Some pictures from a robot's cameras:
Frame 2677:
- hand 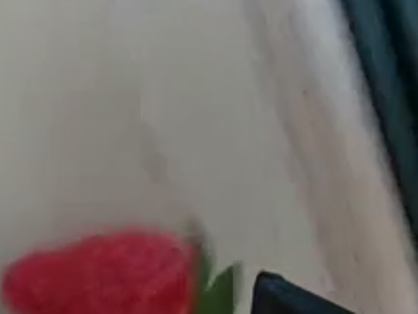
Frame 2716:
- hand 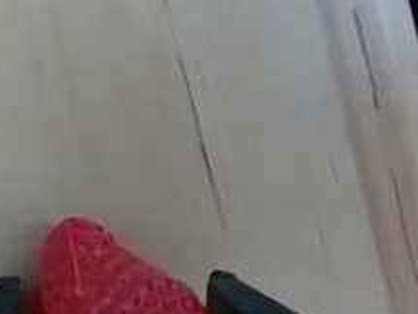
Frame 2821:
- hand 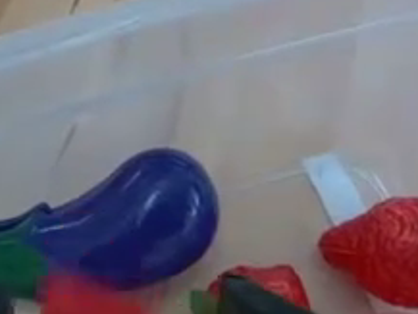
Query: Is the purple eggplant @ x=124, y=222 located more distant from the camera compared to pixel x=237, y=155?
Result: no
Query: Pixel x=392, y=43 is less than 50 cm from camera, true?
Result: yes
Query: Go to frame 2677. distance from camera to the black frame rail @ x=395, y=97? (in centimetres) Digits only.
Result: 16.4
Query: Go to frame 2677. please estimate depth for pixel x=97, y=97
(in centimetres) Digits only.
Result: 13.1
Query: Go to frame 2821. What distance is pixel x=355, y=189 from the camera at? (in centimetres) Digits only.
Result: 22.3
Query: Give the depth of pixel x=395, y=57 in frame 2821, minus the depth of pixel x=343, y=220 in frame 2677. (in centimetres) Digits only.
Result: 9.1
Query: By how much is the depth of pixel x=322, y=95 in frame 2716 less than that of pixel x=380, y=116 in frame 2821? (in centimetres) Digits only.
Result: 10.3
